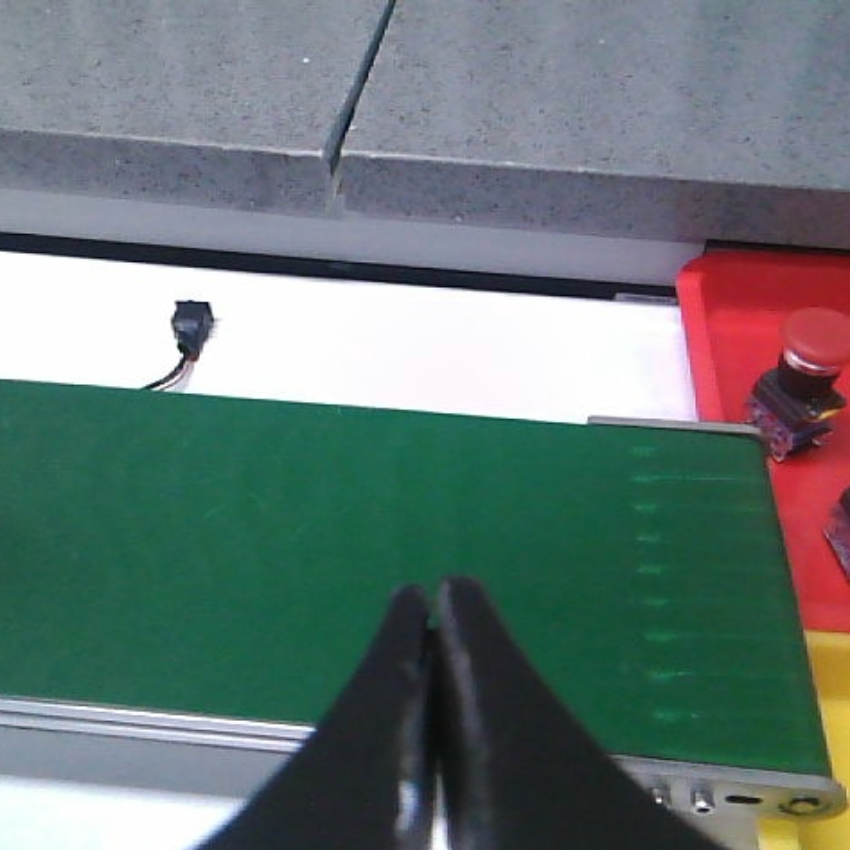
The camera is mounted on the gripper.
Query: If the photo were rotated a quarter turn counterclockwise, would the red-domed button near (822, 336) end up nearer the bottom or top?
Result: top
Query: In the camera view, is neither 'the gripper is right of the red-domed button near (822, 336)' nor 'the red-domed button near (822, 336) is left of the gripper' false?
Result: no
